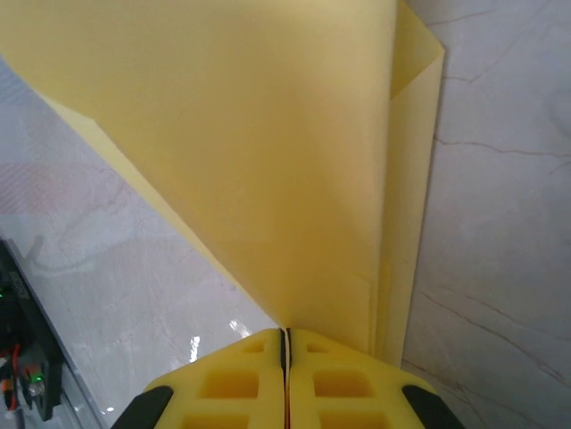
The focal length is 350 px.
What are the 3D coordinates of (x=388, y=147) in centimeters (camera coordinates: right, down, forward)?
(2.3, -1.4, 7.5)

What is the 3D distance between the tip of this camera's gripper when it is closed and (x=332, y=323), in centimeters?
1.5

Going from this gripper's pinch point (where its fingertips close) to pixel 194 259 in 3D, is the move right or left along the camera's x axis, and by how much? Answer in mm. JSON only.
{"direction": "left", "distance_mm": 34}

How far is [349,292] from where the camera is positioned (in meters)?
0.084

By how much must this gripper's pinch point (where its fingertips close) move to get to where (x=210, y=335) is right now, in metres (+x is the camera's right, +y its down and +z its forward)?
(-0.028, 0.009, 0.037)

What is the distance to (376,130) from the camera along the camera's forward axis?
0.074 metres

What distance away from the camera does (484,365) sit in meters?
0.068

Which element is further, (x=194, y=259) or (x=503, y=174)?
(x=194, y=259)

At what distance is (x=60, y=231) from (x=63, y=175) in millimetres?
40

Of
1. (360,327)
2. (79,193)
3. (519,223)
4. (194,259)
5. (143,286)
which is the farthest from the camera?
(79,193)

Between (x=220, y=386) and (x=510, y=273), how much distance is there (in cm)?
6.0

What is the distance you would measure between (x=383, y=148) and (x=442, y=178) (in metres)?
0.013

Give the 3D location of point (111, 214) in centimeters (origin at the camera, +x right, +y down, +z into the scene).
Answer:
(-8.7, 0.0, 17.9)

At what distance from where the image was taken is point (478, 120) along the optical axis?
2.58 inches

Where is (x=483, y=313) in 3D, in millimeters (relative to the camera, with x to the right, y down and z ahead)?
(39, 19, 68)

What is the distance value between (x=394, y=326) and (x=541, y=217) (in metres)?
0.037

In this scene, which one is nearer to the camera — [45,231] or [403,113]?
[403,113]

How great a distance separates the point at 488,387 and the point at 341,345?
0.030 metres

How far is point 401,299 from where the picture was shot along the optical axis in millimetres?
78

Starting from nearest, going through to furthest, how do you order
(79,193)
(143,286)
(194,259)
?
(194,259)
(143,286)
(79,193)

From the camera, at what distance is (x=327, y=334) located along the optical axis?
3.45 inches

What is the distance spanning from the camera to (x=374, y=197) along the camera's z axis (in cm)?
7.8

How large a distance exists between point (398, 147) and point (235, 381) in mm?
59

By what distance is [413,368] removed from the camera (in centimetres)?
7.8

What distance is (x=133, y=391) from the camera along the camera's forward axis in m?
0.181

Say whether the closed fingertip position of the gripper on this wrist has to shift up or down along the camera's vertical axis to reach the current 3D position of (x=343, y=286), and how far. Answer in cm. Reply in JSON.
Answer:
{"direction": "up", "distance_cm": 1.8}

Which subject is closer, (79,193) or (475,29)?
(475,29)
